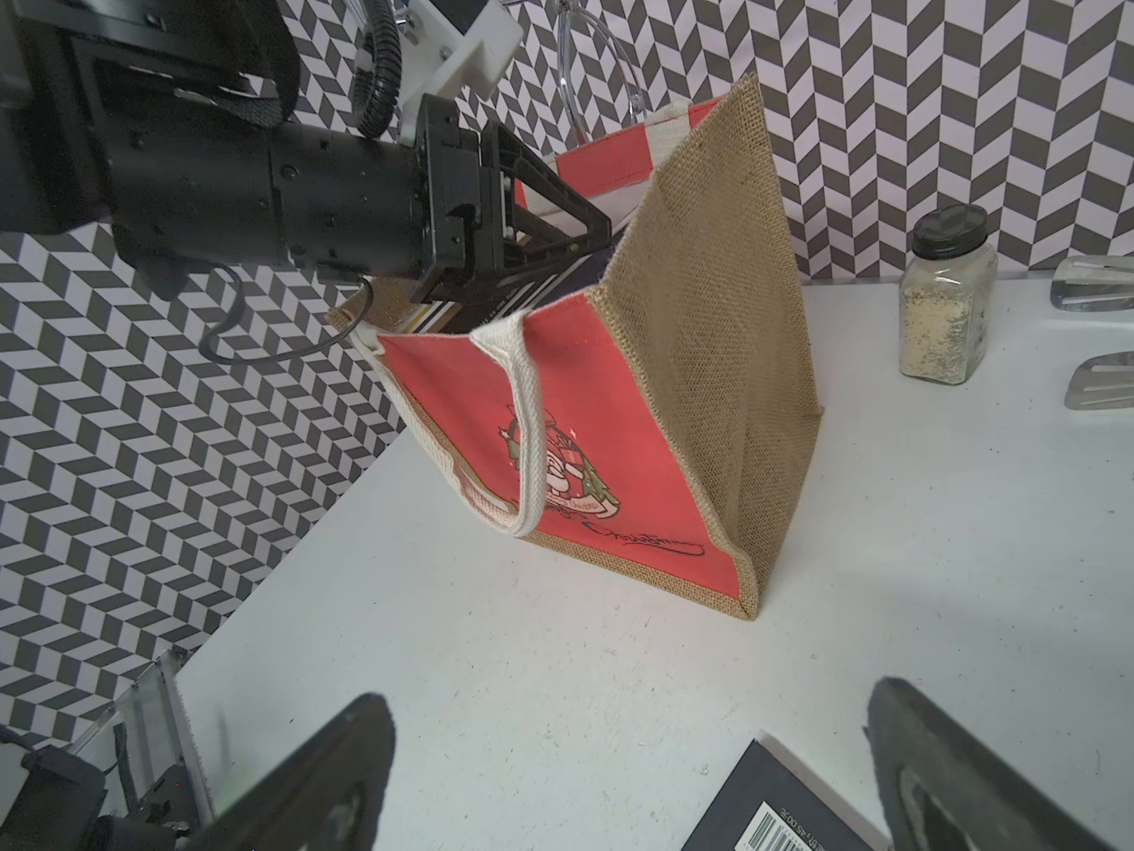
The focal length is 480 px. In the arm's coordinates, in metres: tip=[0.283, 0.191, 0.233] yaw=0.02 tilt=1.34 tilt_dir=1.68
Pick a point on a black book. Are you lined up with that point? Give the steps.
Black book: pixel (784, 810)
Going straight down, the gripper lands: below the image
Error right in the image ≈ 0.022 m
Error up in the image ≈ 0.029 m
Image right, in the arm's axes = (cos(yaw), sin(yaw)) = (cos(0.02), sin(0.02)) = (1.000, 0.020)
Image up, in the arm's axes = (-sin(yaw), cos(yaw)) = (-0.020, 1.000)
Move = error right × image right + error up × image up = 0.022 × (1.000, 0.020) + 0.029 × (-0.020, 1.000) = (0.021, 0.029) m
Target = tip + move = (0.283, 0.191) + (0.021, 0.029) = (0.304, 0.220) m
Distance to move = √(0.021² + 0.029²) = 0.036 m
Lined up (within 0.02 m)? 0.036 ≥ 0.02, so no
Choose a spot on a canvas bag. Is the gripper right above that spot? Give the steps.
Canvas bag: pixel (621, 442)
Going straight down, the gripper lands: below the image
Error right in the image ≈ -0.006 m
Error up in the image ≈ 0.141 m
Image right, in the arm's axes = (cos(yaw), sin(yaw)) = (cos(0.02), sin(0.02)) = (1.000, 0.020)
Image up, in the arm's axes = (-sin(yaw), cos(yaw)) = (-0.020, 1.000)
Move = error right × image right + error up × image up = -0.006 × (1.000, 0.020) + 0.141 × (-0.020, 1.000) = (-0.009, 0.141) m
Target = tip + move = (0.283, 0.191) + (-0.009, 0.141) = (0.274, 0.332) m
Distance to move = √((-0.009)² + 0.141²) = 0.141 m
Lined up (within 0.02 m)? 0.141 ≥ 0.02, so no
